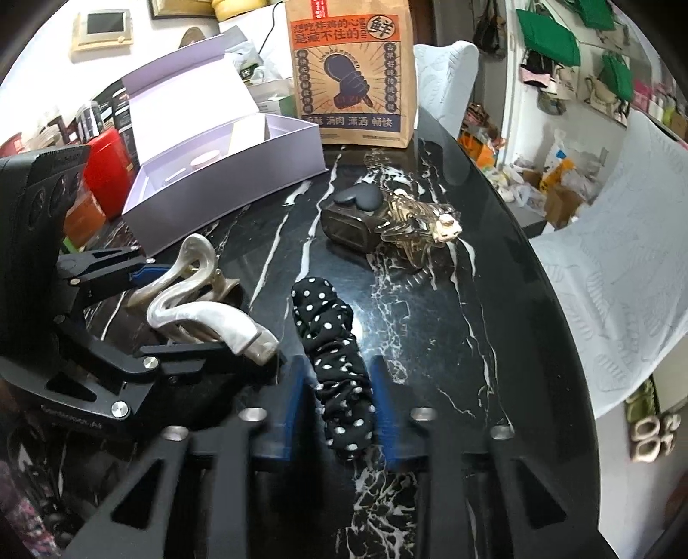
Length of the straight line joining the surface at column 144, row 370 and the surface at column 434, row 131?
Answer:
0.476 metres
Length of the straight line joining the surface at column 502, row 437 and the surface at column 481, row 242?
Answer:
0.160 metres
Length of the straight line joining the surface at column 179, row 130 and the surface at column 394, row 508?
Answer:
0.526 metres
Is the surface at column 481, row 242 less than 0.3 metres away from where the picture was taken?
Answer:
yes
Distance of the surface at column 179, row 130 from the lens?
Answer:
0.323 metres
How far away does the surface at column 434, row 131 sit from the point where this was shot?
Answer:
0.362 metres
Is the gap between the camera and the surface at column 144, row 370 smaller than 0.07 metres?
Answer:
no
